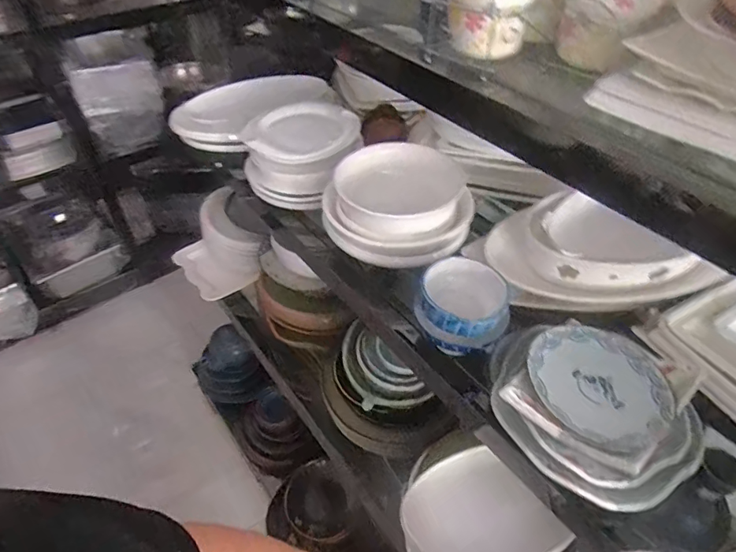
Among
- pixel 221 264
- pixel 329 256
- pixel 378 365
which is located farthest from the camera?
pixel 221 264

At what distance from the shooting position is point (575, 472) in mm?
540

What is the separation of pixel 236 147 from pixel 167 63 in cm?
115.7

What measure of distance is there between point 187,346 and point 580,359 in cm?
226.5

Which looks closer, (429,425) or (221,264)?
(429,425)

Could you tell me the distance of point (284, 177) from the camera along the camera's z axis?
2.913 feet

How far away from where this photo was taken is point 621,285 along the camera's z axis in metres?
0.717

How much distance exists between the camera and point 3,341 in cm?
199.8

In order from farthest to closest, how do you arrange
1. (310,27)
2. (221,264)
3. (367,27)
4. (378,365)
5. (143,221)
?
(143,221), (310,27), (221,264), (378,365), (367,27)

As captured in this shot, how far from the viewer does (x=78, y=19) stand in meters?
1.722

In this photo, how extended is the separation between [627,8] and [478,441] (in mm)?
622

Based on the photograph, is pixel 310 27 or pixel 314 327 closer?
pixel 314 327

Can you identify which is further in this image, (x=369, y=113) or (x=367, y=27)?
(x=369, y=113)

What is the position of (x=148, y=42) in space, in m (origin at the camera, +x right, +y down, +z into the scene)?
(-0.868, -0.924, 1.900)

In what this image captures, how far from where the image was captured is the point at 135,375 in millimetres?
2521

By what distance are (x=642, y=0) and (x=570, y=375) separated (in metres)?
0.427

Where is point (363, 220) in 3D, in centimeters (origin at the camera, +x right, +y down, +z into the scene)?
(-0.7, -8.4, 73.0)

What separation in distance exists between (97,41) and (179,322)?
127.2 cm

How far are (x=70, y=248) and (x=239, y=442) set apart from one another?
114.2 centimetres

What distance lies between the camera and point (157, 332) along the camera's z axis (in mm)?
2417

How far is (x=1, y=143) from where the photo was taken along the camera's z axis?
5.331 feet

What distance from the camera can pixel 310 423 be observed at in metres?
1.450

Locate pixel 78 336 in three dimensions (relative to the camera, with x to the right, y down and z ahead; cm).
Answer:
(-136.6, 28.4, 226.8)
